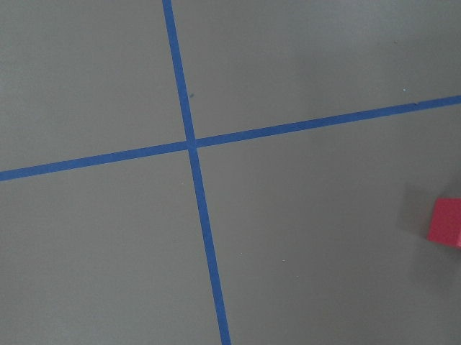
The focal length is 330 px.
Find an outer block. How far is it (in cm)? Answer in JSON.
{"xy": [445, 224], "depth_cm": 36.6}
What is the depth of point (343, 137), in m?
0.389
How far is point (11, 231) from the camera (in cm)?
36.4
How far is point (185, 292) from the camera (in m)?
0.371
